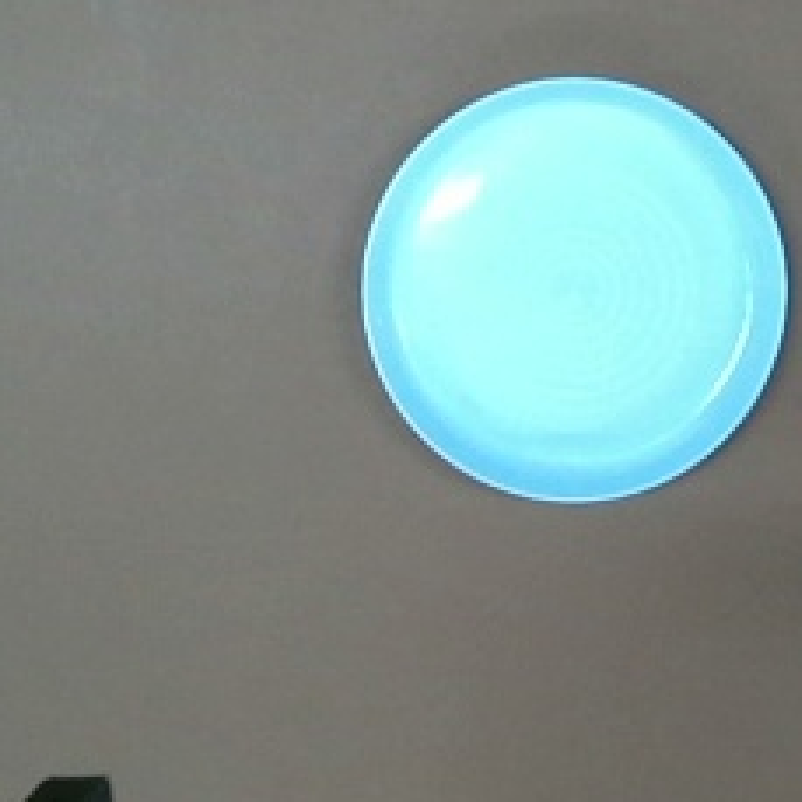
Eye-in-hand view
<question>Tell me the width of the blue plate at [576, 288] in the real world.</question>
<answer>18.5 centimeters.</answer>
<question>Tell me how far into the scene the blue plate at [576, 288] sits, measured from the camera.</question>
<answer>60.7 centimeters.</answer>
